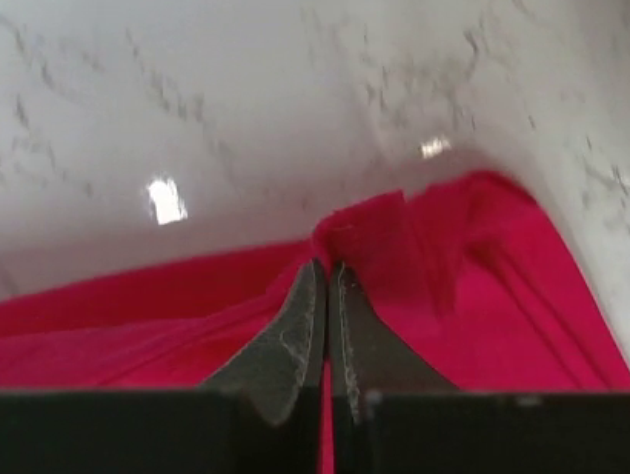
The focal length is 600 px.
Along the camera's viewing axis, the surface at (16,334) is 22.6 cm out.
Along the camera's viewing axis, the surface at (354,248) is 20.0 cm out.
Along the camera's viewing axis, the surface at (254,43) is 19.4 cm out.
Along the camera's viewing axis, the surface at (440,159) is 20.2 cm out.
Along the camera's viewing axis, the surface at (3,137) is 20.9 cm out.
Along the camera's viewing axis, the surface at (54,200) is 21.5 cm out.
